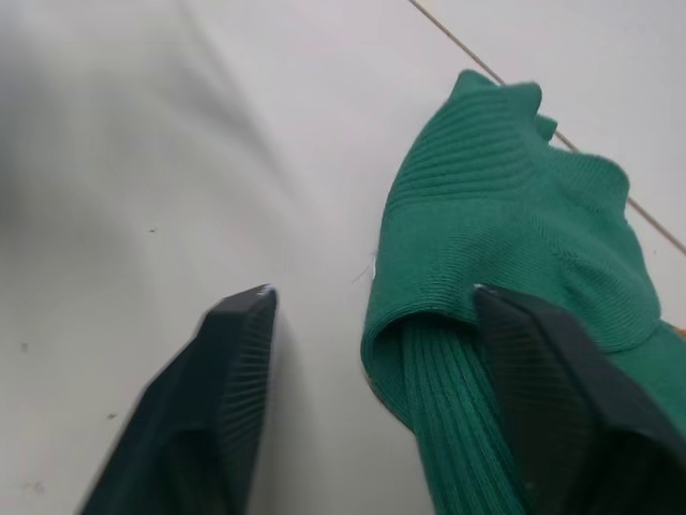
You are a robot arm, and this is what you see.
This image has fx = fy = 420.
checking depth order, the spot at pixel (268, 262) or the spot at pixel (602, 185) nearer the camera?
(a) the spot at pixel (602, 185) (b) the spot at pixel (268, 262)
b
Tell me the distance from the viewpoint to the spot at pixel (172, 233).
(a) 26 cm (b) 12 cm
b
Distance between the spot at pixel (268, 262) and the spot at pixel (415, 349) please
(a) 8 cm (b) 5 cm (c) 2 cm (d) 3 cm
b
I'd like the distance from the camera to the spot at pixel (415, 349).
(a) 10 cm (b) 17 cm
a
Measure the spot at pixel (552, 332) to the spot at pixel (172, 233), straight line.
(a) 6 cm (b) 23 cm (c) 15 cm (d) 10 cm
d
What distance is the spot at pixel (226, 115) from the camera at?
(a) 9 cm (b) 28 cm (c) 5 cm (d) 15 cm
d
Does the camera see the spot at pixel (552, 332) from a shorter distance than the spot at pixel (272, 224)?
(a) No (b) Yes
b
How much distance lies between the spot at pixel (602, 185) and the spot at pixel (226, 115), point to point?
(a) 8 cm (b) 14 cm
b
